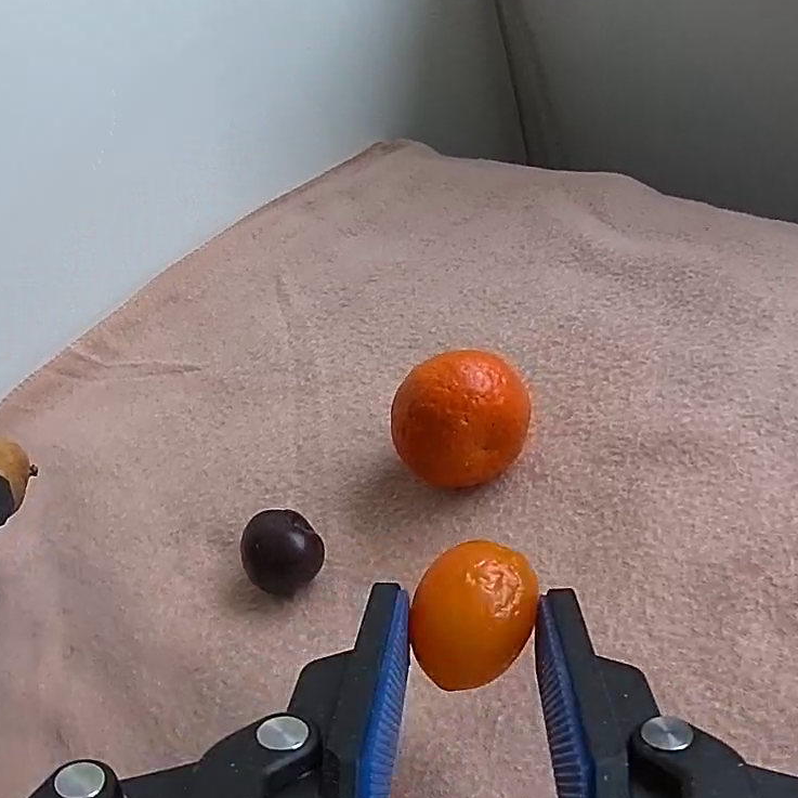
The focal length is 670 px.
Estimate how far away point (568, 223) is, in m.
0.284
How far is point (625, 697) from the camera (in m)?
0.087
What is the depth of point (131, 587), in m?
0.196
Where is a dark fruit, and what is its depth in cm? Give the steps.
Location: (283, 553)
Edges: (252, 517), (306, 585)
Apparent size = √((306 − 252)² + (585 − 517)²) = 87 px
True size ≈ 2.5 cm
Depth = focal length × true size / apparent size = 670 × 2.5 / 87 = 19.3 cm
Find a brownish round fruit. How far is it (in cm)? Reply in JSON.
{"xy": [0, 455], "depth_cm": 18.1}
